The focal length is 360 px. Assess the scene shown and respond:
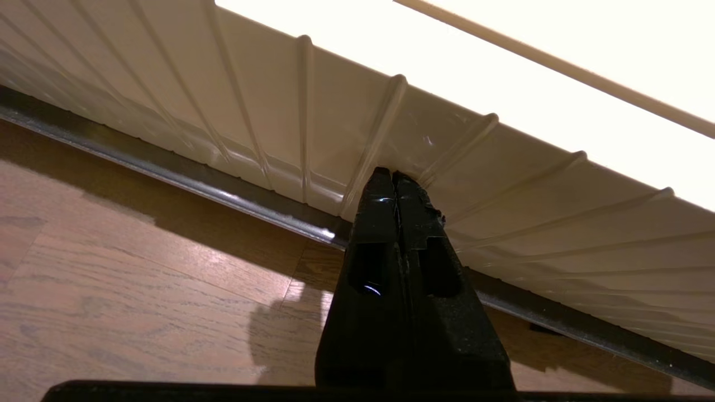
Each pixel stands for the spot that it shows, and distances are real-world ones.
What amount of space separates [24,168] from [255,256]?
321mm

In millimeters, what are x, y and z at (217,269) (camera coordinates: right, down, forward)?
(-184, 88, 461)

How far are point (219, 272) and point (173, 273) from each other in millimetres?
56

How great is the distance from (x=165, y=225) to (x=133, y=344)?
147 millimetres

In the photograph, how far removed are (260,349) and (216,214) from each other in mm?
182

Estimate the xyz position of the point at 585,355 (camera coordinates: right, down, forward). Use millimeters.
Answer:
(314, 215, 496)

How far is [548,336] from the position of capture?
0.496 m

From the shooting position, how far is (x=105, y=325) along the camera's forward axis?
431mm

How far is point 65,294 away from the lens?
0.433m

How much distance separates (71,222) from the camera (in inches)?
17.85

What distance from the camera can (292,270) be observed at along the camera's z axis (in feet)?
1.547

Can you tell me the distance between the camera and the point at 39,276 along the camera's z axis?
0.435 meters

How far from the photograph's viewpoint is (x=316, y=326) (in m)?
0.458

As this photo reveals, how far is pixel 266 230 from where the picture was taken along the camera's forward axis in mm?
476

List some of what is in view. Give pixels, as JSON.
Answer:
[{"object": "cabinet drawer", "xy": [391, 129]}]
